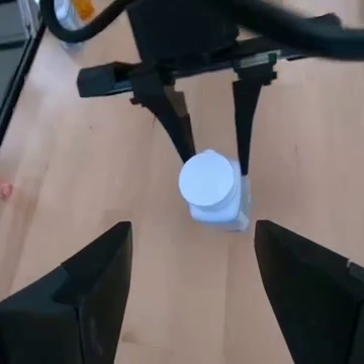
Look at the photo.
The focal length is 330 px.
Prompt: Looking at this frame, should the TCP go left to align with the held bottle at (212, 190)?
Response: No

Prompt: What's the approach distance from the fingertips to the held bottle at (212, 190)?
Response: 10.7 centimetres from the fingertips.

